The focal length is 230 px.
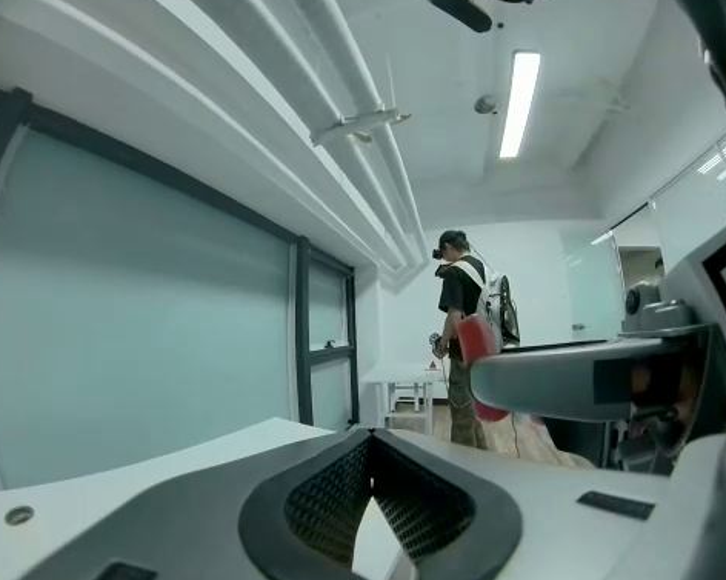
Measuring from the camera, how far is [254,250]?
1.30 metres

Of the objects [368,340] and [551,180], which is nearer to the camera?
[368,340]

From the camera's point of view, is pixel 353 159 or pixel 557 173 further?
pixel 557 173

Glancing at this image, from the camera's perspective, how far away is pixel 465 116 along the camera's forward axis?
6.757ft

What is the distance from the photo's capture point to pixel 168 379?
0.74 meters

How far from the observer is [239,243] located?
1.19 meters

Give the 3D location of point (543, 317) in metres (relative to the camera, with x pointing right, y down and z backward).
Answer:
(2.314, 0.296, -2.502)

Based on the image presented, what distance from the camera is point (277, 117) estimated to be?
0.88 meters

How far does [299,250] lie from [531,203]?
3.17 m

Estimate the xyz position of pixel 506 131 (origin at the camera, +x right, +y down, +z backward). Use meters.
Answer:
(1.260, -1.471, -1.720)

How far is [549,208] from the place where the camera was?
2.68 m

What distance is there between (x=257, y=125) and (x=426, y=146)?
7.481ft

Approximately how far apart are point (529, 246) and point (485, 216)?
0.74 meters

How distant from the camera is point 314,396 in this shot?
1.70 metres

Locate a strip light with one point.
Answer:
(517, 100)

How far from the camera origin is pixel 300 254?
5.210 feet

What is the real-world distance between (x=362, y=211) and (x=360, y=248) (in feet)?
1.06

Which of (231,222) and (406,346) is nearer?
(231,222)
